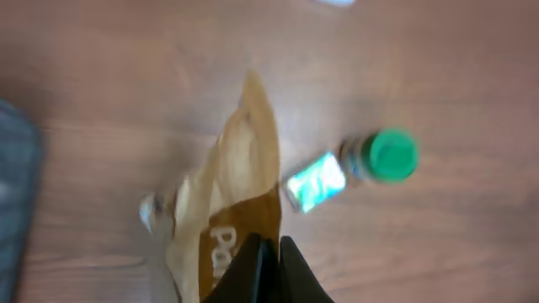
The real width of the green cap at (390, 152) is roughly 6.7 cm.
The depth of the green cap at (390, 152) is 31.8 cm.
